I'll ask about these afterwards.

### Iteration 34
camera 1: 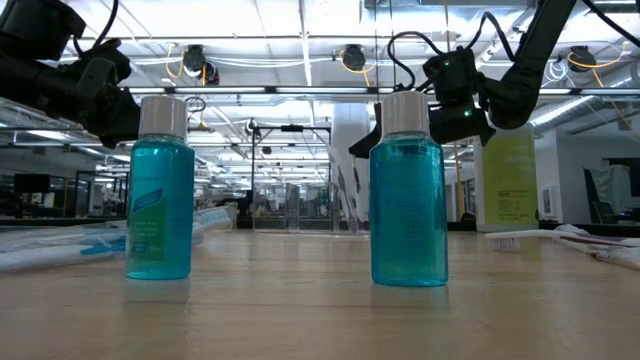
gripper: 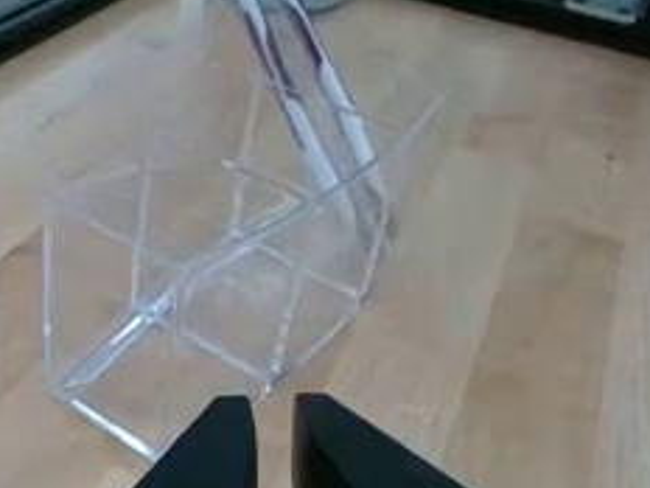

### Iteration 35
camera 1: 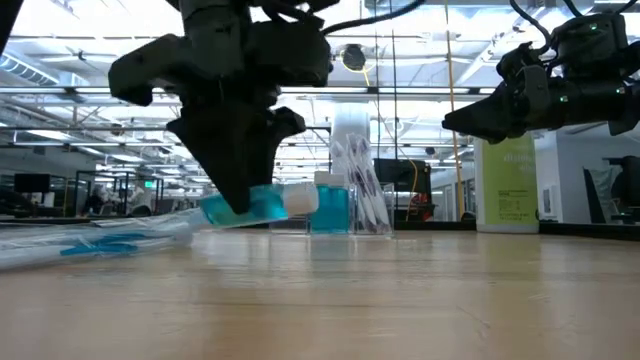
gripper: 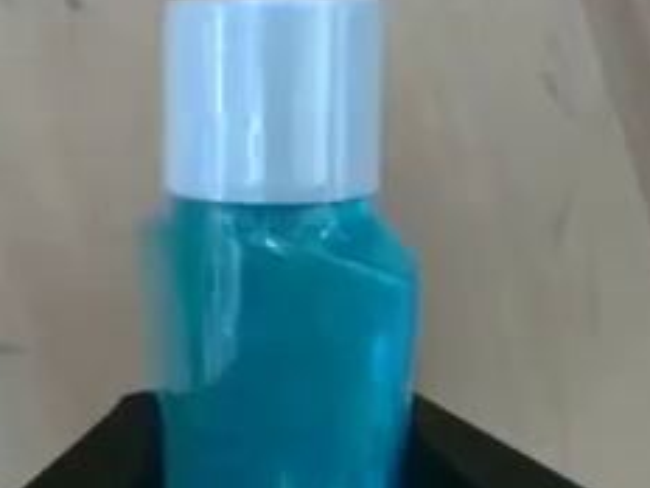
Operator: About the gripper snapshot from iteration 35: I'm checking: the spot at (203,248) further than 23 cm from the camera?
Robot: no
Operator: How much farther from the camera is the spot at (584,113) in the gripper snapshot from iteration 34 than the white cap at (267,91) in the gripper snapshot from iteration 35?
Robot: 49.4 cm
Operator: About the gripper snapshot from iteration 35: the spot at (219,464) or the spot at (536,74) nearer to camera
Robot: the spot at (219,464)
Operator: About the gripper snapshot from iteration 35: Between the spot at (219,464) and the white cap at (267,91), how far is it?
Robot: 3.8 cm
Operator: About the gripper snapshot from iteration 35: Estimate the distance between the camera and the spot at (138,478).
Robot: 8.0 cm
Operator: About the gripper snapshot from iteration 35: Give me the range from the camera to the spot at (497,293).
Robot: 14.5 cm
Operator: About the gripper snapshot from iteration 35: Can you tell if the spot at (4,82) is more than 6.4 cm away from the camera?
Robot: yes
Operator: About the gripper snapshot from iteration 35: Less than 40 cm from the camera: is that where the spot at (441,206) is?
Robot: yes
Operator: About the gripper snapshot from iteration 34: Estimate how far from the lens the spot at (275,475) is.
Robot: 29.0 cm
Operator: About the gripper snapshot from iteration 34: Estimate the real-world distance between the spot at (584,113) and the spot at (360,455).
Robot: 53.1 cm
